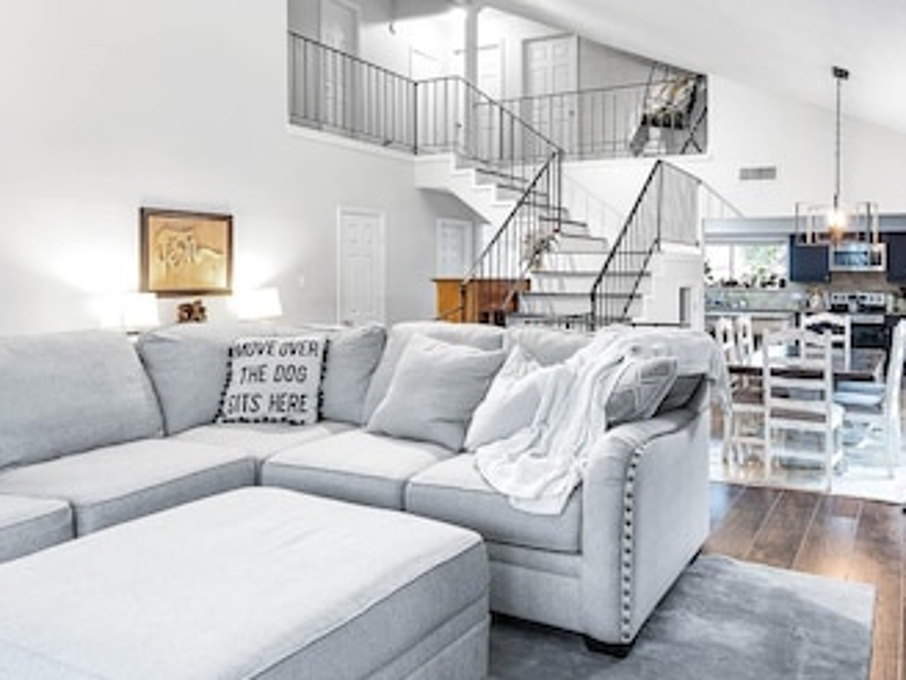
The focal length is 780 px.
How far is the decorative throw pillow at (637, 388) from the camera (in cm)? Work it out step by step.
Edge pixels: (654, 356), (612, 427)
True span: about 30.2 cm
Span in the image = sqrt((654 - 612)^2 + (427 - 356)^2) = 82 px
Distance = focal length * true span / span in the image = 780 * 30.2 / 82 = 287.3 cm
